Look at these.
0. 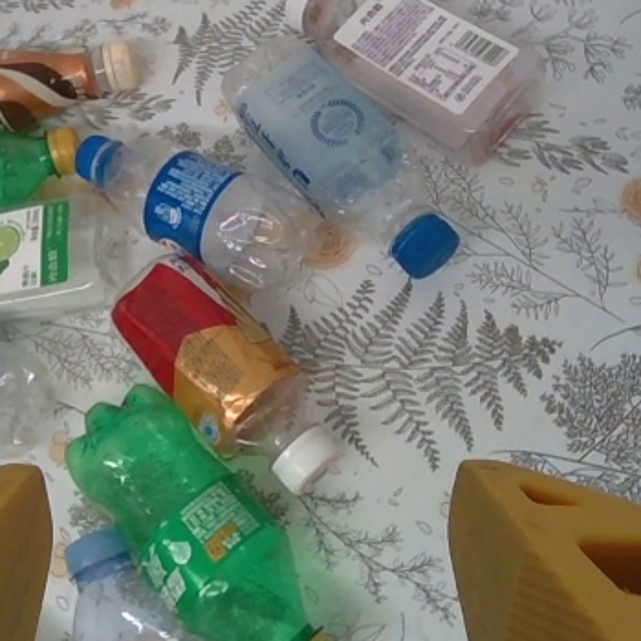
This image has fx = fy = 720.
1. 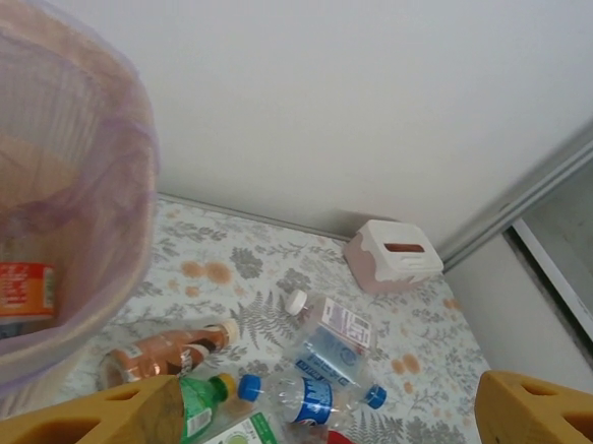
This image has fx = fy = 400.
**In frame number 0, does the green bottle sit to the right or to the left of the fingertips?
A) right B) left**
B)

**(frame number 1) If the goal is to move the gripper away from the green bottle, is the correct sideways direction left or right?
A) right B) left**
A)

